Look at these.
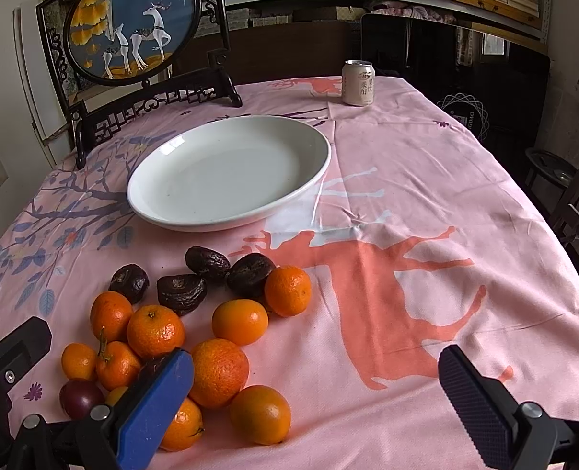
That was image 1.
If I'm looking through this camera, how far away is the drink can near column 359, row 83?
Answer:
Looks like 19.9 in.
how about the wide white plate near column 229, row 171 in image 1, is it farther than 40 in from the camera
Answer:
No
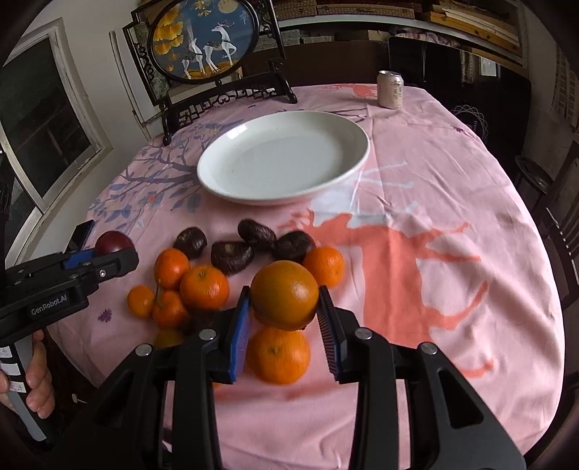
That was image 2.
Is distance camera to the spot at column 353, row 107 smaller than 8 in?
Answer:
No
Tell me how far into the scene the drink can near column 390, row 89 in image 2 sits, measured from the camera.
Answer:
About 15.3 in.
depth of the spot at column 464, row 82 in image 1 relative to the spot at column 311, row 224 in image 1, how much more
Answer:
The spot at column 464, row 82 in image 1 is 64.1 in farther back.
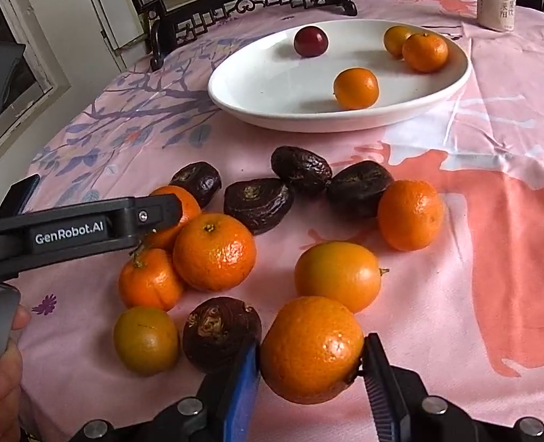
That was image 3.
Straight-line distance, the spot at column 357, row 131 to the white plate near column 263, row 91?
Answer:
4.9 in or so.
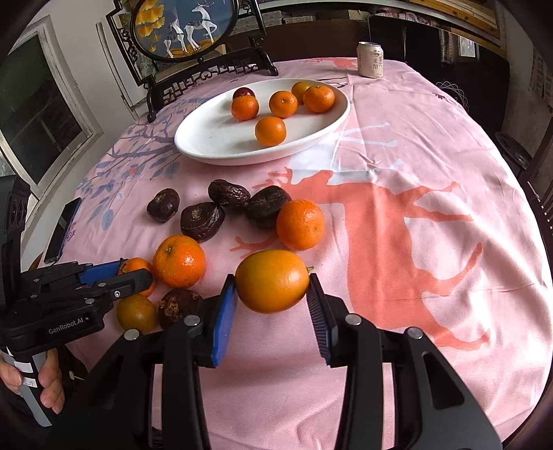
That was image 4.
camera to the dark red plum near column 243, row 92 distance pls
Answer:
Approximately 12.2 in.
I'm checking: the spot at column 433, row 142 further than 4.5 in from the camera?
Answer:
Yes
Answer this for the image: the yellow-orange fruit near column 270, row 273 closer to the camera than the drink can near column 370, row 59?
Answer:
Yes
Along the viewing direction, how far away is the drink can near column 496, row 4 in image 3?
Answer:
Depth: 13.4 in.
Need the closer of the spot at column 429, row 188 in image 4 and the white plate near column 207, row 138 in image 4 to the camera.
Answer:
That would be the spot at column 429, row 188 in image 4.
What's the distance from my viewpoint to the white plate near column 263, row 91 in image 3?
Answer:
I'd say 12.8 in.
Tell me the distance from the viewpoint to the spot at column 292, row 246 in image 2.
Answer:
7.9 in.
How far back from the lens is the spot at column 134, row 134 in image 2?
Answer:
Its depth is about 45.3 in.
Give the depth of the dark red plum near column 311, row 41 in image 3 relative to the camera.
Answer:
Looks like 13.6 in.
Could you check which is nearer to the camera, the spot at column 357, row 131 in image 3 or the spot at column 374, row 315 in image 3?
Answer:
Looks like the spot at column 374, row 315 in image 3.
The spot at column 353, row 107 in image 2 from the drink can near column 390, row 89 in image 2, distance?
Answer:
About 4.0 in.
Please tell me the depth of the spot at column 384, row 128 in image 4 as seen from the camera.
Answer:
The spot at column 384, row 128 in image 4 sits about 9.3 in away.
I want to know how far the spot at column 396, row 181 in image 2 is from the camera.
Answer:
It's roughly 10.1 in from the lens.
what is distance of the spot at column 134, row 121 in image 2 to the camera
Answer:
Roughly 43.9 in.
